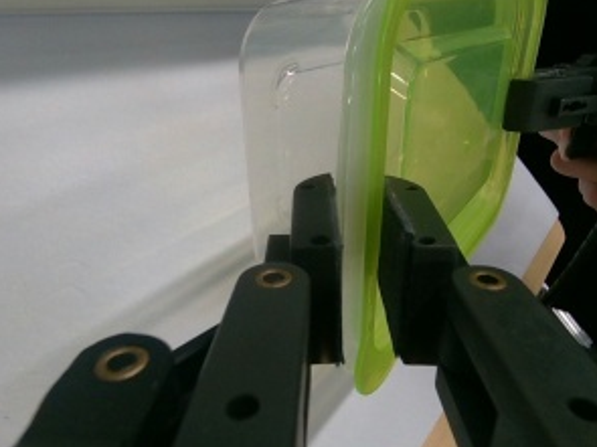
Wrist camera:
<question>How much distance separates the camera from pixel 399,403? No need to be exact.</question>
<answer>24 centimetres</answer>
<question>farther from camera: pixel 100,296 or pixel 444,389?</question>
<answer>pixel 100,296</answer>
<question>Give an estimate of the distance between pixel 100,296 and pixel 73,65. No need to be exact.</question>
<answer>12 centimetres</answer>
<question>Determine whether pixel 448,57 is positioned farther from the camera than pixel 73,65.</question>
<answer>no</answer>
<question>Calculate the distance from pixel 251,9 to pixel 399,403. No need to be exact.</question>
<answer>29 centimetres</answer>
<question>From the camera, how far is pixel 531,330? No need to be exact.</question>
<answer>6 centimetres</answer>
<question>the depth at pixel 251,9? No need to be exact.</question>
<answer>34 centimetres</answer>
